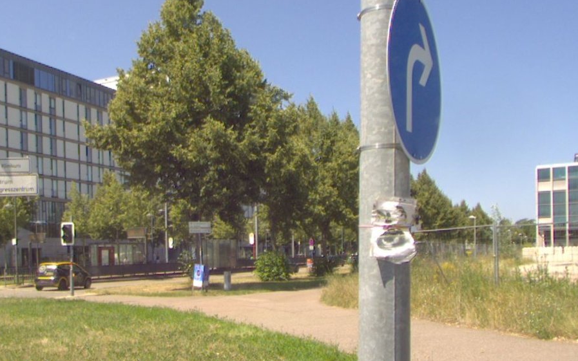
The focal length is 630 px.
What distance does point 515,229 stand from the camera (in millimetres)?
13320

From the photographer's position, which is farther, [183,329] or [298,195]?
[298,195]

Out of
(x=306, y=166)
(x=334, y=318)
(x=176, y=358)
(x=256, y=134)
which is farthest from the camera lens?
(x=306, y=166)

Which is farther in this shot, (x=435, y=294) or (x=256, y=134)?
(x=256, y=134)

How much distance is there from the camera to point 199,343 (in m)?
9.71

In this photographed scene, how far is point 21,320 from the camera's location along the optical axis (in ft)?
45.4

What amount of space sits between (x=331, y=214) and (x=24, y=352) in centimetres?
4171

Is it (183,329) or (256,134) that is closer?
(183,329)

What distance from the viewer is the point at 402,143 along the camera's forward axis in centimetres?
234

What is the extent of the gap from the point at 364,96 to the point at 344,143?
47.3 metres

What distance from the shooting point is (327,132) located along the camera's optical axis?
49660 mm

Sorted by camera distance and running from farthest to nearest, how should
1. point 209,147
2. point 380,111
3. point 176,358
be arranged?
point 209,147
point 176,358
point 380,111

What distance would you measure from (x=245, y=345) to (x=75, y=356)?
261 centimetres

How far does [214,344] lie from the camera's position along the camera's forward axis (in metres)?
9.57

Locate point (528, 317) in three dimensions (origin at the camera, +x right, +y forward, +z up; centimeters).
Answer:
(409, 1153, -231)

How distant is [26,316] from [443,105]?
1443cm

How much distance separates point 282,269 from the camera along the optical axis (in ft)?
130

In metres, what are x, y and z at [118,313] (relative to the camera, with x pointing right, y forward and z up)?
(-4.45, 15.91, -3.32)

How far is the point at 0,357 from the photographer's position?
7.63m

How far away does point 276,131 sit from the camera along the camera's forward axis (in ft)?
91.2

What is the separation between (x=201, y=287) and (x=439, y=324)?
47.0 feet

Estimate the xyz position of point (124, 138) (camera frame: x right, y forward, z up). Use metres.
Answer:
(-7.31, 27.73, 1.84)

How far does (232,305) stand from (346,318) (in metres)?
4.94
